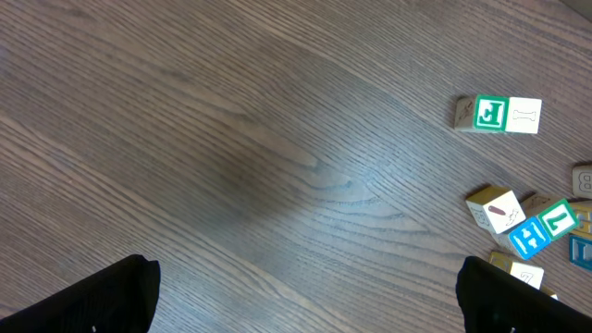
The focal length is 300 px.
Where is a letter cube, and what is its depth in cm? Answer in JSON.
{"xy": [494, 204], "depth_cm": 27.0}
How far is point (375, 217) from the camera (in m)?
0.30
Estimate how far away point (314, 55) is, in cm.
29.0
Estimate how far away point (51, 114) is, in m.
0.29
